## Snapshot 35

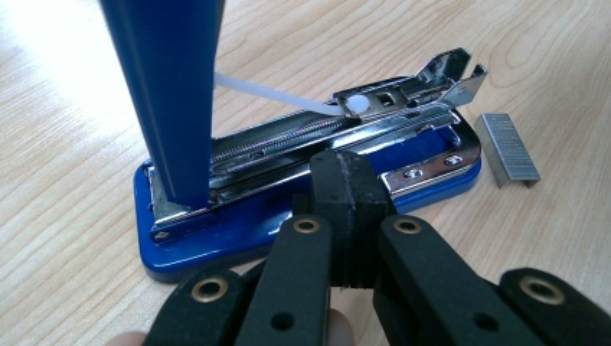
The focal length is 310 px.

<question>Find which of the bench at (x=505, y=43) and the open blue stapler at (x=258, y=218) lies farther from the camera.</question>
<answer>The bench</answer>
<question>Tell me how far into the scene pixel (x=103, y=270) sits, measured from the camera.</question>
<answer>10.8 cm</answer>
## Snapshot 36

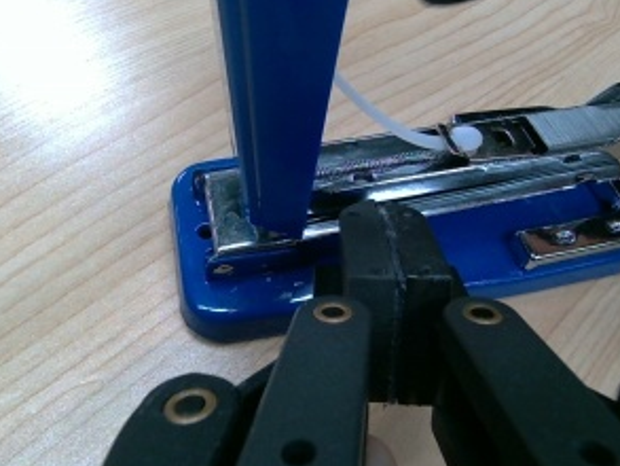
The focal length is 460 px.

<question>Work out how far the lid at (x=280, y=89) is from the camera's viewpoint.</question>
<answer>6.4 cm</answer>
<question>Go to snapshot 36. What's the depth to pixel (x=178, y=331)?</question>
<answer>11.1 cm</answer>
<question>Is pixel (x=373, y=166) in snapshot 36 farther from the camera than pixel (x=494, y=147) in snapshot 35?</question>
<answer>No</answer>
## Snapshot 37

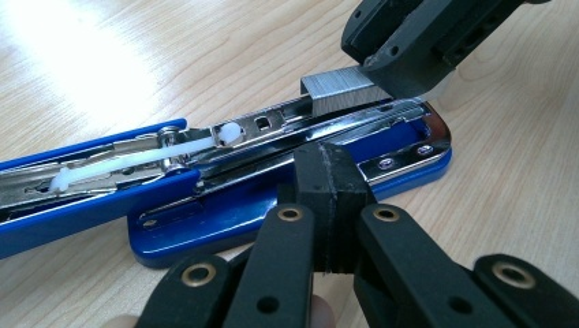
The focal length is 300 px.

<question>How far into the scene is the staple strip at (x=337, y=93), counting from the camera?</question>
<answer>10.0 cm</answer>
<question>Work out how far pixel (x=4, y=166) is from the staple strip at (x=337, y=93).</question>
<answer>10.5 cm</answer>
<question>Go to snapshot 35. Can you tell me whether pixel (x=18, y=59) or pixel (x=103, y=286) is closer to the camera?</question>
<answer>Pixel (x=103, y=286)</answer>
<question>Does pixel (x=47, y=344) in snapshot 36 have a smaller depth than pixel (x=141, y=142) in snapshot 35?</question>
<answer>Yes</answer>
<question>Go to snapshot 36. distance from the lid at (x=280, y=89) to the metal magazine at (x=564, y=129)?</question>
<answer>8.5 cm</answer>
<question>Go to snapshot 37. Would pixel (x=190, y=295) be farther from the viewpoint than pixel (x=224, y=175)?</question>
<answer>No</answer>
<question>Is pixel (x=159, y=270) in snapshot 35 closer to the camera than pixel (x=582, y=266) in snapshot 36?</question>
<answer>Yes</answer>
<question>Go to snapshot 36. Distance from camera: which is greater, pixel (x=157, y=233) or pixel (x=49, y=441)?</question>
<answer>Pixel (x=157, y=233)</answer>
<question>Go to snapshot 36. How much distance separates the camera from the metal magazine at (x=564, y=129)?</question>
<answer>11.4 cm</answer>
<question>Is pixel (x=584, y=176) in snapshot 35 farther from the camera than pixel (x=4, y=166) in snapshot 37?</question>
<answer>Yes</answer>
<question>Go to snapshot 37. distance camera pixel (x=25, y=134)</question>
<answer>14.1 cm</answer>
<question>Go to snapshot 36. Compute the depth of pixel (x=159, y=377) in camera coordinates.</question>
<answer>10.5 cm</answer>
